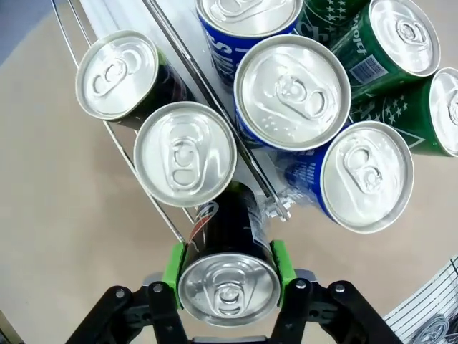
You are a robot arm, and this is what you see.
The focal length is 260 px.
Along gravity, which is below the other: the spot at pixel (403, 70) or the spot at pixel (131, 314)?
The spot at pixel (403, 70) is lower.
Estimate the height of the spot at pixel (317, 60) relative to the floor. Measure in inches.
Its height is 5.6 inches.
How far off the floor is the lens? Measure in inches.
The camera is at 9.9 inches.
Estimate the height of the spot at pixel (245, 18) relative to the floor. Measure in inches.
It's 5.6 inches up.
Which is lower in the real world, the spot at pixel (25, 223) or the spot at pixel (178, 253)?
The spot at pixel (25, 223) is lower.
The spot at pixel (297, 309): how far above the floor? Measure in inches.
It's 6.6 inches up.
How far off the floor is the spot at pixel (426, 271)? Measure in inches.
It's 0.0 inches up.
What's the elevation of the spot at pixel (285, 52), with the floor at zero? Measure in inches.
Its height is 5.6 inches.
